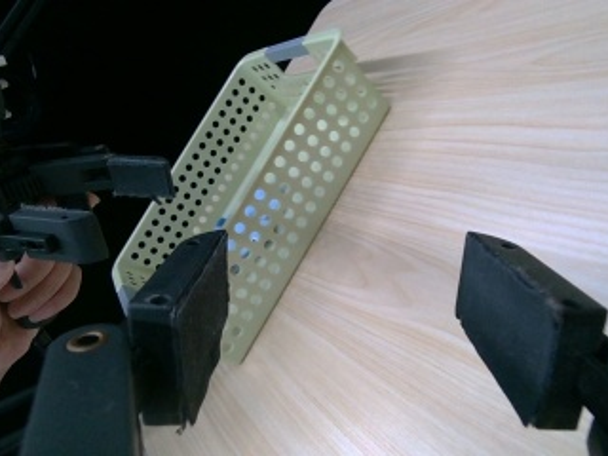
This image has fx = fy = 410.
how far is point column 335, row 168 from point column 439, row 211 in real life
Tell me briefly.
Straight line: 10.8 cm.
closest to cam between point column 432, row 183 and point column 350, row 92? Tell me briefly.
Should be point column 432, row 183.
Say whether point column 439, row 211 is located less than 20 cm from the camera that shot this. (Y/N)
N.
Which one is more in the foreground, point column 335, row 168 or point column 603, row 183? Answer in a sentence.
It's point column 603, row 183.
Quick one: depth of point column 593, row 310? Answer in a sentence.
It's 6.4 cm away.
